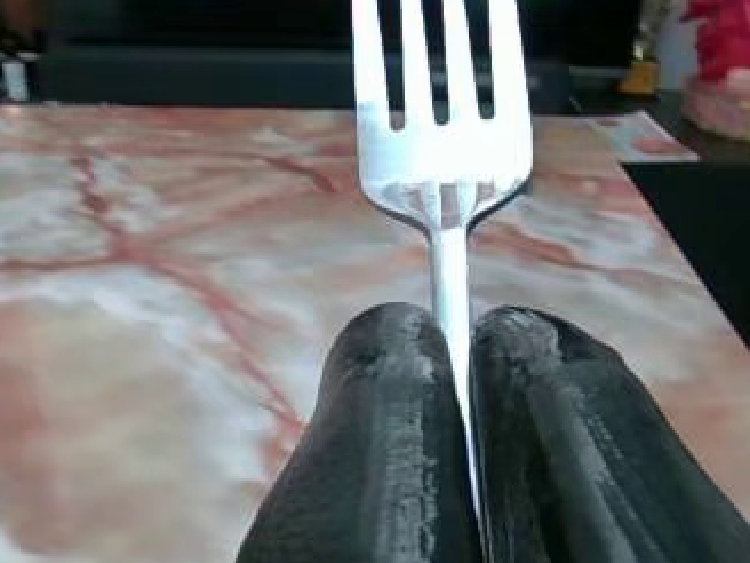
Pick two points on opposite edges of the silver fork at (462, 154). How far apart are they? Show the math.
Real size: about 2.3 cm
Opposite edges: (359, 162), (532, 150)
Size in the image = sqrt((532 - 359)^2 + (162 - 150)^2) = 173 px
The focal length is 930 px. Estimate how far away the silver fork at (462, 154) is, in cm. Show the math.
Depth = focal length * real size / size in the image = 930 * 2.3 / 173 = 12.4 cm
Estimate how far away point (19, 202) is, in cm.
56.7
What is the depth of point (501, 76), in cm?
12.6
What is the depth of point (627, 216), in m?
0.543
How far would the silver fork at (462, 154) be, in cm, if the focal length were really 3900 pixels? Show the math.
Depth = focal length * real size / size in the image = 3900 * 2.3 / 173 = 51.8 cm
